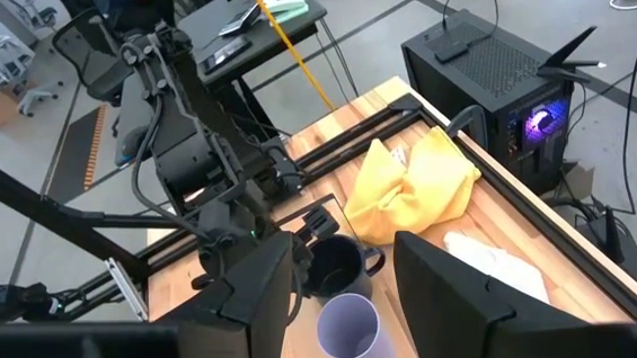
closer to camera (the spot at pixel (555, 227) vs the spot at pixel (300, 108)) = spot at pixel (555, 227)
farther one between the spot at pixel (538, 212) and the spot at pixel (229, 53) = spot at pixel (229, 53)
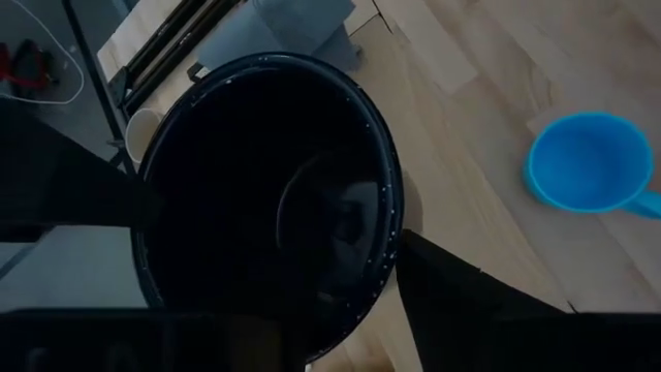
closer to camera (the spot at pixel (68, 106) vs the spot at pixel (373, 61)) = spot at pixel (373, 61)
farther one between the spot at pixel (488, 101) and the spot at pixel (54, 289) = spot at pixel (54, 289)
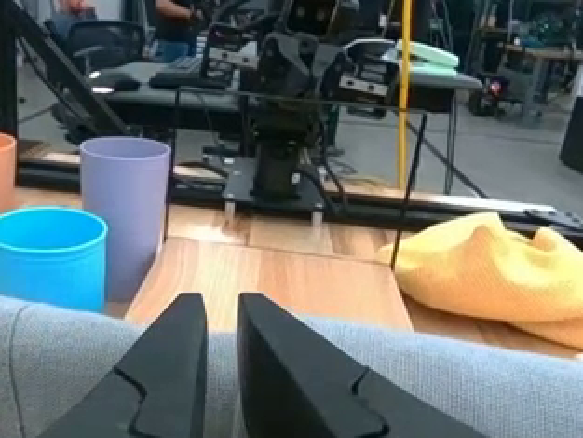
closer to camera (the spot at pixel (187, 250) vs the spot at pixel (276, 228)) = spot at pixel (187, 250)
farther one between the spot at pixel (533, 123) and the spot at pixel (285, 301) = spot at pixel (533, 123)
